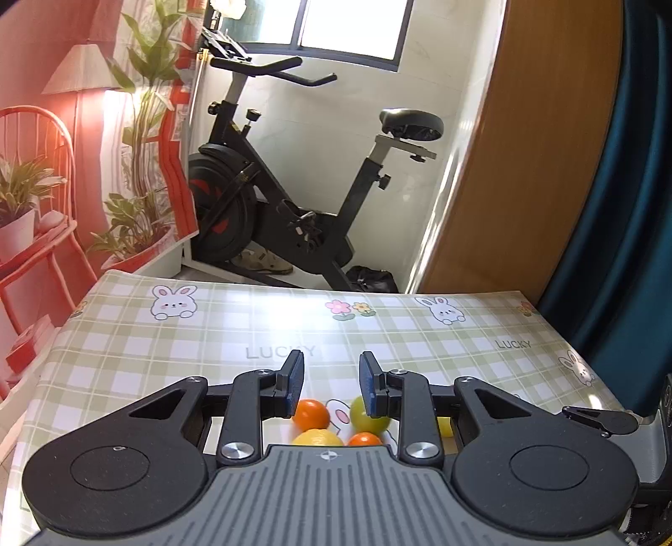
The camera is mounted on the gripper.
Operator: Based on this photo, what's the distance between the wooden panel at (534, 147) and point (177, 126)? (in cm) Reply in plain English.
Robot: Just about 107.8 cm.
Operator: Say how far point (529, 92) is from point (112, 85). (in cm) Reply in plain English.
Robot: Just about 99.8 cm.
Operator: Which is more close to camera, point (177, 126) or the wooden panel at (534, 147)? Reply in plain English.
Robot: The wooden panel at (534, 147), by the look of it.
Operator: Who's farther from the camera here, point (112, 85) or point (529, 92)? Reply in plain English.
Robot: Probably point (112, 85).
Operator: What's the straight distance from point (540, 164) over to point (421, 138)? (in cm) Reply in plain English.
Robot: Approximately 42.8 cm.
